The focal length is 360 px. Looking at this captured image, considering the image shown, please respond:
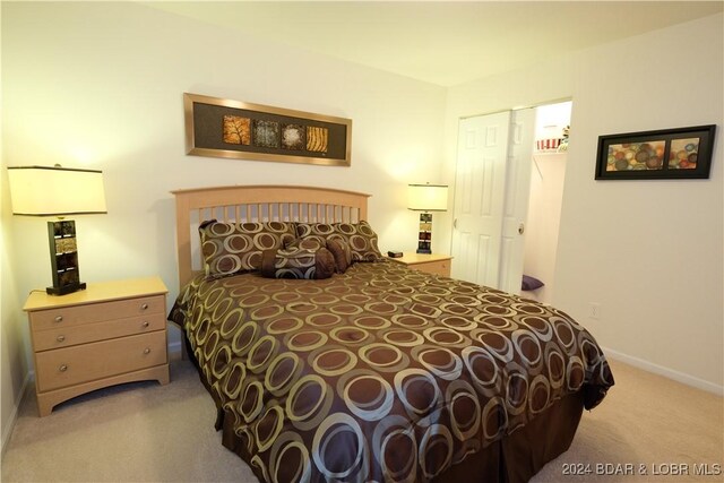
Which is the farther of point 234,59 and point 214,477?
point 234,59

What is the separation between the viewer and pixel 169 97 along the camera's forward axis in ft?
8.25

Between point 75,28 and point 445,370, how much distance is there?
285cm

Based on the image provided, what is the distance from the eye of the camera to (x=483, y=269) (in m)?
3.83

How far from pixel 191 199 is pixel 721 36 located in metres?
3.66

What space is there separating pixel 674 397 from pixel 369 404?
241 centimetres

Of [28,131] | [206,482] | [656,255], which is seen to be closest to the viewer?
[206,482]

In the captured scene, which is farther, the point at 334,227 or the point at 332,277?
the point at 334,227

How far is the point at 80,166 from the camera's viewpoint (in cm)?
229

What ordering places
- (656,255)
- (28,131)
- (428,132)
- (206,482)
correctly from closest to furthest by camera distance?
(206,482), (28,131), (656,255), (428,132)

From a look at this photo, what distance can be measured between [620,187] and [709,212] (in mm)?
545

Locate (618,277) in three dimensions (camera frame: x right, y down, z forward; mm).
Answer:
(2006, 283, 2809)

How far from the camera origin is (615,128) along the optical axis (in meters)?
2.76

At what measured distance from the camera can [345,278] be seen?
7.59 ft

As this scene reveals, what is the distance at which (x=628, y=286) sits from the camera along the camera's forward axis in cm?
276

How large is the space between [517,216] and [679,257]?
1.30 meters

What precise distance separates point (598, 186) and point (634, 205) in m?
0.29

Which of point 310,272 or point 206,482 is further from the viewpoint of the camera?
point 310,272

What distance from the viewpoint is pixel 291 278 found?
7.50 ft

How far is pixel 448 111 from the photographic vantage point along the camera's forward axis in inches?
159

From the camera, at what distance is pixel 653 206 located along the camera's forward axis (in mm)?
2604

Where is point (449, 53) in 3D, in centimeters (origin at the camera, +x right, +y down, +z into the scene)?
(75, -160, 305)

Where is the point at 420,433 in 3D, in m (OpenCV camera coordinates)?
(0.18, 0.59, 1.09)
